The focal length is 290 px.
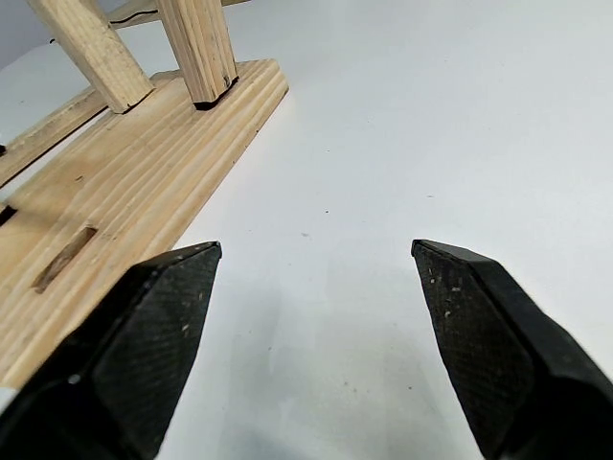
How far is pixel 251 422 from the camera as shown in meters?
0.102

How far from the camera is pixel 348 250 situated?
0.134 m

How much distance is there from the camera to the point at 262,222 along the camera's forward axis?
16.1 centimetres

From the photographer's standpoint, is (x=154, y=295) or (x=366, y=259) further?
(x=366, y=259)

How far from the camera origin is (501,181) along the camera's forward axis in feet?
0.443

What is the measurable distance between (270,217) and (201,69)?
0.120 metres

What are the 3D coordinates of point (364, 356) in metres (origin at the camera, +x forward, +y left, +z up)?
(0.107, -0.019, -0.043)

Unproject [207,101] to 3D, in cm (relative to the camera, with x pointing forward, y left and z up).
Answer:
(21.0, 7.5, 10.0)

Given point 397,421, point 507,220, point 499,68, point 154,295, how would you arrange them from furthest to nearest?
point 499,68, point 507,220, point 397,421, point 154,295

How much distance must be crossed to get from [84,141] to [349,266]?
0.827ft

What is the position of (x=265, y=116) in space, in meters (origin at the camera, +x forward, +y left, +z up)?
(0.227, 0.036, 0.097)

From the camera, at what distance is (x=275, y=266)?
0.460ft

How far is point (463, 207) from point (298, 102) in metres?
0.160

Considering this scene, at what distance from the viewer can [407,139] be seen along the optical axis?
0.554 ft

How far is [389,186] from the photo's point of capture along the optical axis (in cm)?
15.1

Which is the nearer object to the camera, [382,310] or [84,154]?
[382,310]

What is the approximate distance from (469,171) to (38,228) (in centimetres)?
24.9

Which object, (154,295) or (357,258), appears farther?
(357,258)

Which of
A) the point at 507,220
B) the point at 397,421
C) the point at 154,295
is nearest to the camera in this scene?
the point at 154,295

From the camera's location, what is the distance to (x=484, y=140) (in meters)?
0.152

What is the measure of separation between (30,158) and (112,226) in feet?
0.738

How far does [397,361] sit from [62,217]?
206mm

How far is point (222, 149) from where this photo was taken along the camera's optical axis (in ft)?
0.640
